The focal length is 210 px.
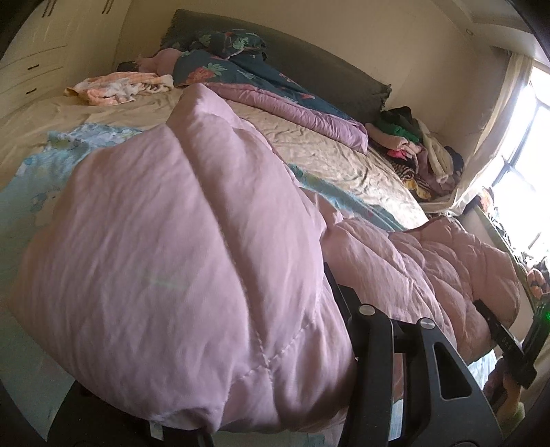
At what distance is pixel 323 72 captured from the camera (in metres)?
1.50

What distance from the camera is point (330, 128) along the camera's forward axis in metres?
1.08

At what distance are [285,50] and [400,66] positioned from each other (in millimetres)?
1259

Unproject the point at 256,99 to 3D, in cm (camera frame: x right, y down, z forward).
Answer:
(-9.0, -60.4, 95.6)

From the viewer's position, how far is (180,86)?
2.977 ft

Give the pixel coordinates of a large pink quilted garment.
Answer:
(172,241)

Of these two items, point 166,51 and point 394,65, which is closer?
point 166,51

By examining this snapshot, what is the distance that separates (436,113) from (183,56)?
8.807ft

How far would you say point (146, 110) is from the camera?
0.54 metres

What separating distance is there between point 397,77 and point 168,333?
8.414 ft

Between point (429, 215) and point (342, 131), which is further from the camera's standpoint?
point (429, 215)

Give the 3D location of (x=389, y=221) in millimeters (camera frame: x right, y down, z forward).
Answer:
(327, 7, 539)

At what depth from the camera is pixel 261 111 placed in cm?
98.0

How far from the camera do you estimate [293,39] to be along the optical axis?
4.532 ft

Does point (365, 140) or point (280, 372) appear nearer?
point (280, 372)

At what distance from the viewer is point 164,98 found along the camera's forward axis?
68.8cm

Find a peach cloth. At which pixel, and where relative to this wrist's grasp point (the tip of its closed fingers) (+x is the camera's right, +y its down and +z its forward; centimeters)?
(117, 88), offset (-61.7, -54.6, 40.5)

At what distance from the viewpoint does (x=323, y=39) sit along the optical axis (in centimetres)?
143.0

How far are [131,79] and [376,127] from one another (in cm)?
189.2
